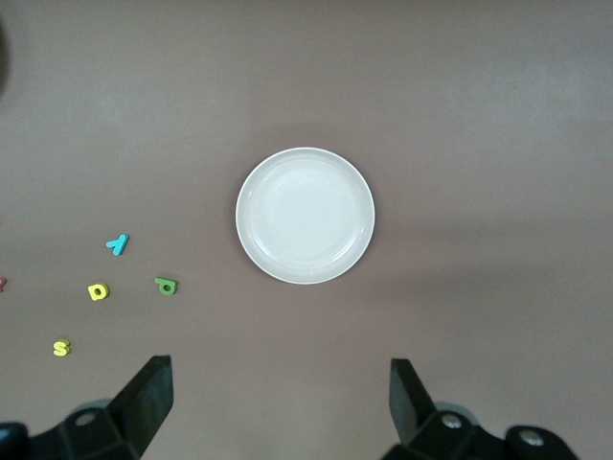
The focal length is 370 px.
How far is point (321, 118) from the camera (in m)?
0.53
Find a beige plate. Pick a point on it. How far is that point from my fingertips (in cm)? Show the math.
Where the fingertips would meet: pixel (284, 366), depth ≈ 16.4 cm
Beige plate: pixel (305, 216), depth ≈ 54.9 cm
Forward = object depth - fingertip depth = 54.9 - 16.4 = 38.5 cm
Right of the fingertips ≈ 0.5 cm
Down from the fingertips ≈ -8.2 cm
Straight-line distance = sqrt(forward^2 + right^2 + down^2) = sqrt(38.5^2 + 0.5^2 + (-8.2)^2) = 39.4 cm
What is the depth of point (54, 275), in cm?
56.7
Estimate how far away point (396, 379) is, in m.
0.14
